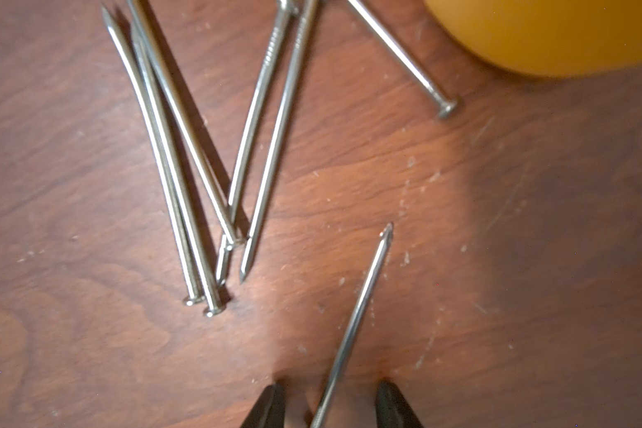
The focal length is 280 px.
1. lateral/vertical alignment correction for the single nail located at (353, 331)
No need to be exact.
Right: 0 inches, up: 1 inch
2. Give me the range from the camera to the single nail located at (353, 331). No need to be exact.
Approximately 3 inches
